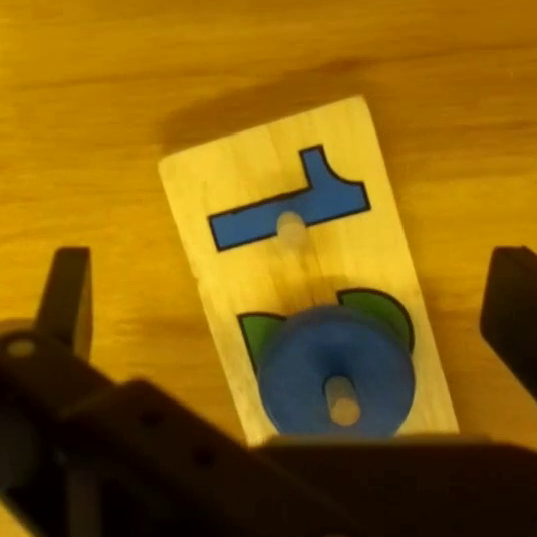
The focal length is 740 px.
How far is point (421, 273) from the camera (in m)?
0.194
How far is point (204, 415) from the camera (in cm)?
20.9
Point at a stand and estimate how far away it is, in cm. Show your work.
Location: (239, 279)
Edges: (207, 324), (413, 261)
Size in pixels = sqrt((413 - 207)**2 + (324 - 261)**2) = 215 px
Physical size ~ 5.5 cm
Distance from the camera = focal length * physical size / size in pixels = 740 * 5.5 / 215 = 18.9 cm
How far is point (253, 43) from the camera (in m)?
0.188
